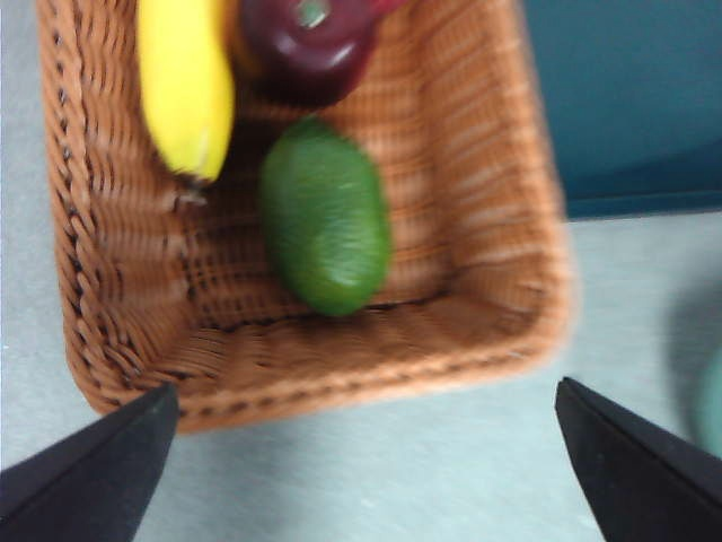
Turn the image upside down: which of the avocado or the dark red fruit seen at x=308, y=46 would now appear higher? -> The avocado.
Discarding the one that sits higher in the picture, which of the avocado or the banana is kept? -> The avocado.
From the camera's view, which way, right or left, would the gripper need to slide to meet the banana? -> Left.
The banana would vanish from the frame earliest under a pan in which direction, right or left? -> Right.
